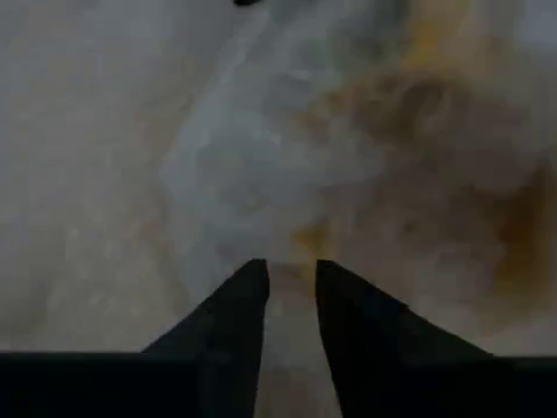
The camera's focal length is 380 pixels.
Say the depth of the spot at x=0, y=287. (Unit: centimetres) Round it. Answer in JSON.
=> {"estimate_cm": 10}
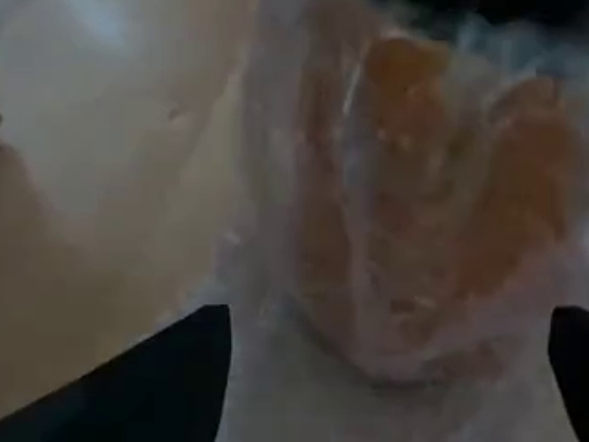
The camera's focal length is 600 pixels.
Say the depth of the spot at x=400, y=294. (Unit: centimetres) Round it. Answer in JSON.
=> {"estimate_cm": 14}
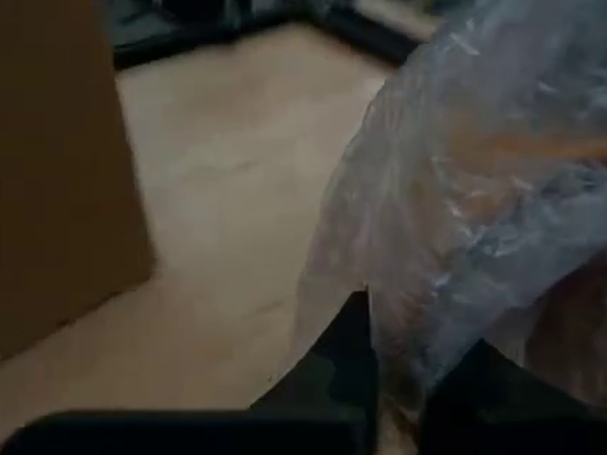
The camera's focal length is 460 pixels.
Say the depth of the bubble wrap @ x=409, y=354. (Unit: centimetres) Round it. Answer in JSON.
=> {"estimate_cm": 8}
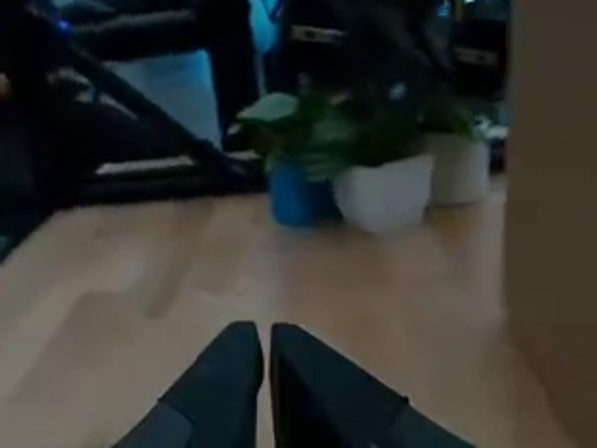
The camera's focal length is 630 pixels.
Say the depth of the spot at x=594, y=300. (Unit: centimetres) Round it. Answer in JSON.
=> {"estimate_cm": 30}
